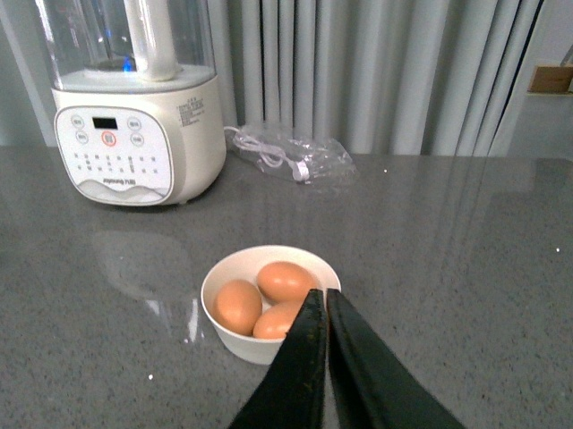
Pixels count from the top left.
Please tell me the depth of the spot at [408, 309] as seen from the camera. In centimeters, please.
approx. 34.7 centimeters
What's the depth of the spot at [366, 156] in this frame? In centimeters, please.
approx. 68.7 centimeters
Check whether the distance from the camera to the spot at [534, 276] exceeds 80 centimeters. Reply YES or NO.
NO
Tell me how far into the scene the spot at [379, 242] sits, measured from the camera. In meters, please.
approx. 0.445 meters
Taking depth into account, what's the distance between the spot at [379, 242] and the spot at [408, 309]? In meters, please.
approx. 0.114 meters
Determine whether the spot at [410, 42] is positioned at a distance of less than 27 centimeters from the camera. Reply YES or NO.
NO
